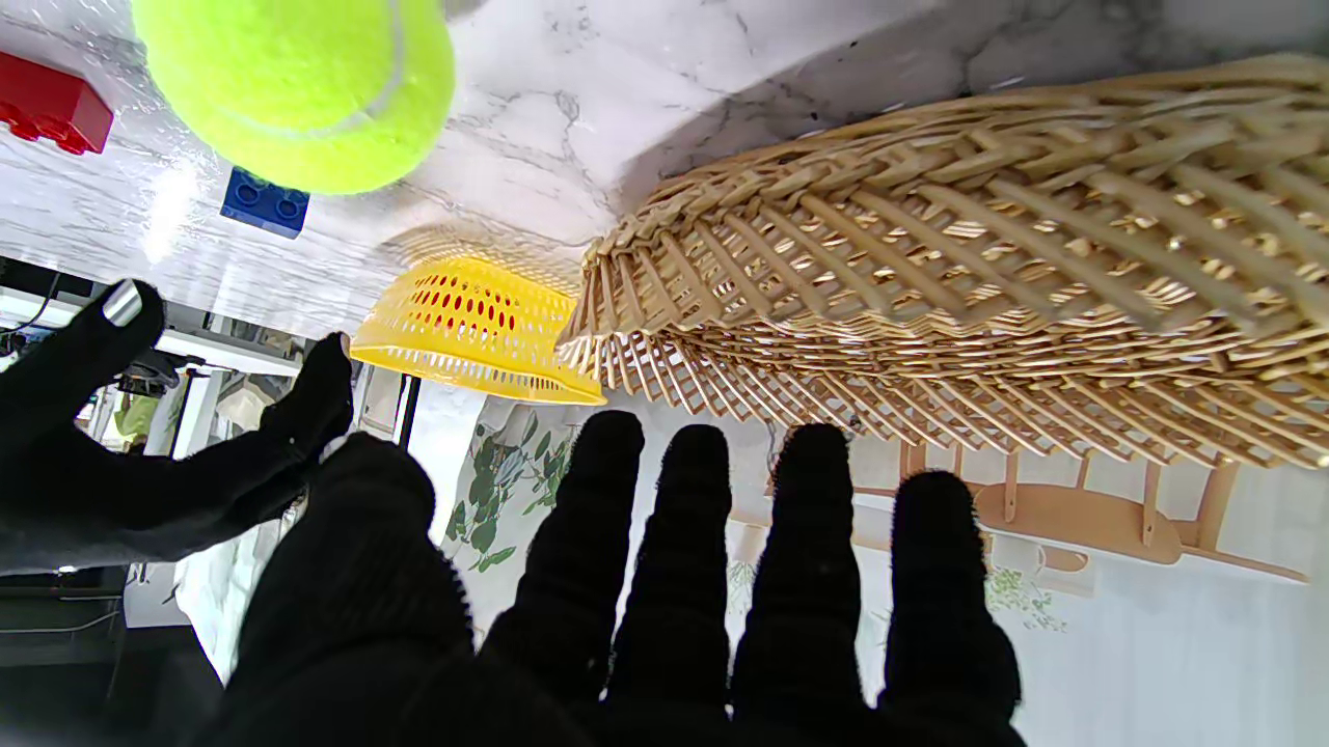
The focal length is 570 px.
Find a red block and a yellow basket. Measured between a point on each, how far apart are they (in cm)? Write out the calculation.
Red block: pixel (53, 107), depth ≈ 22.1 cm
Yellow basket: pixel (463, 325), depth ≈ 33.4 cm
Gap in the image plane ≈ 14.8 cm
Depth gap = 33.4 − 22.1 = 11.3 cm
Total distance = √(gap in the image plane² + depth gap²) = √(14.8² + 11.3²) = 18.6 cm
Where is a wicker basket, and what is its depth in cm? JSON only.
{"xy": [1008, 271], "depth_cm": 11.7}
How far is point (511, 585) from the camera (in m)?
0.971
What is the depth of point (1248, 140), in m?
0.104
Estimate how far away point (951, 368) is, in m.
0.310
